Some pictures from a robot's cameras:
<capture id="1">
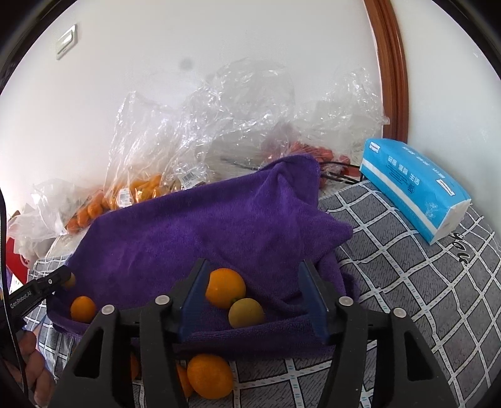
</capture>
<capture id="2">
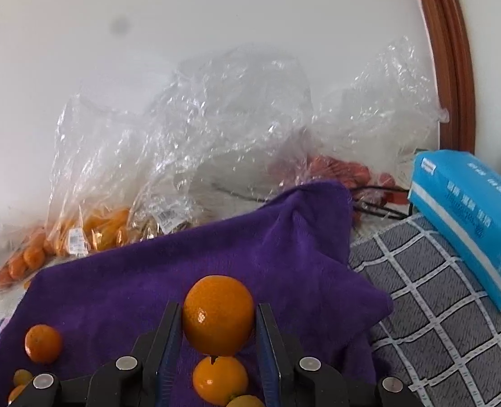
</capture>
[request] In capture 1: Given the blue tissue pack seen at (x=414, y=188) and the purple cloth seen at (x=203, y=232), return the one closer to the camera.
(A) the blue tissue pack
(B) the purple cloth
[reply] (A)
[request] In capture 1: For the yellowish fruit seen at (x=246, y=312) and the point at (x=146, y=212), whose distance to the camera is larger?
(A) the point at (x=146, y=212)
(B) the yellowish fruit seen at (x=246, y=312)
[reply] (A)
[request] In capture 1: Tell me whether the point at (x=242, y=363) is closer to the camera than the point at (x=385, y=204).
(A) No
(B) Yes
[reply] (B)
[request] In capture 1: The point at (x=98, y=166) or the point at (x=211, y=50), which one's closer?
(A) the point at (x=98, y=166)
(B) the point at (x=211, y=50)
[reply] (B)
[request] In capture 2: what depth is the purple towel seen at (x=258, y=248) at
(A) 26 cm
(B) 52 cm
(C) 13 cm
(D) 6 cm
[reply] (A)
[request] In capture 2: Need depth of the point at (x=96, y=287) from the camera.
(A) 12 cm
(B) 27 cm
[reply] (B)
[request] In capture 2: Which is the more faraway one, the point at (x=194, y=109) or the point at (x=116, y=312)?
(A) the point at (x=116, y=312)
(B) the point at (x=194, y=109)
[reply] (A)
